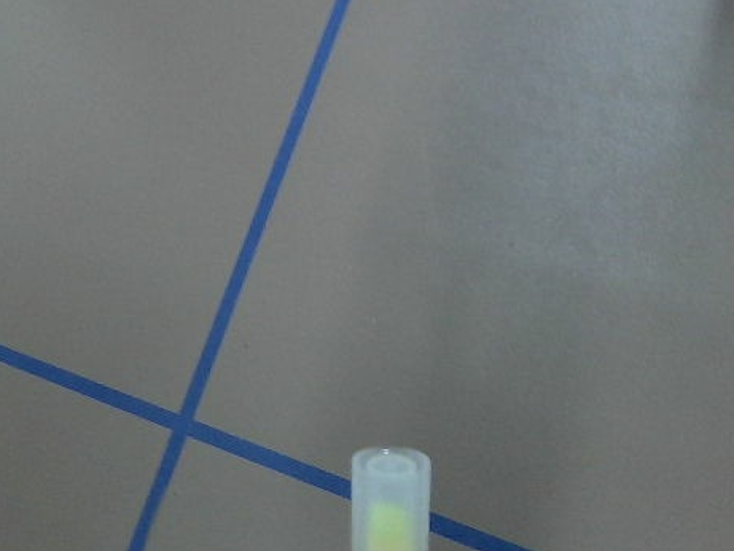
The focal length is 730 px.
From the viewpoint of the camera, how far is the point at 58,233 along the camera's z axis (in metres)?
0.487

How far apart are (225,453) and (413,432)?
11.2 centimetres

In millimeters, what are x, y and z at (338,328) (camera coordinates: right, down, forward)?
(-18, 32, 448)

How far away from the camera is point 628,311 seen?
1.408 feet

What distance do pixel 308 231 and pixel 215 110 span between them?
111 mm

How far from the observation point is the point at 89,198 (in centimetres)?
49.0

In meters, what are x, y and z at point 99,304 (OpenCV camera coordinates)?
(-0.174, 0.019, 0.472)

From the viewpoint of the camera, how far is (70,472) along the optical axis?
44.8cm

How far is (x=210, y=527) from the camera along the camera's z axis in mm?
430

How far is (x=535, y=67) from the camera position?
0.471 m

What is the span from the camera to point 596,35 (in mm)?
470

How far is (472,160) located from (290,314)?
149mm

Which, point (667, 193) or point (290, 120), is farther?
point (290, 120)

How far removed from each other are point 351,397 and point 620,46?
276 mm

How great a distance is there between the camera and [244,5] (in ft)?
1.675

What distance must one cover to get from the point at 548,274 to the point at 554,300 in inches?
0.61

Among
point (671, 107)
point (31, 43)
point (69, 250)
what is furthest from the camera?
point (31, 43)

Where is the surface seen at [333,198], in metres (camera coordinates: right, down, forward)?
(-0.021, -0.050, 0.468)

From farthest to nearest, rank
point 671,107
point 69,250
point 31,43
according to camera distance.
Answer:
1. point 31,43
2. point 69,250
3. point 671,107

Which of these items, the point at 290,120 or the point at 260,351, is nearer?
the point at 260,351

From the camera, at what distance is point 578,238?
442 mm

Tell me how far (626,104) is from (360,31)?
179 mm

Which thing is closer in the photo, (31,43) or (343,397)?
(343,397)
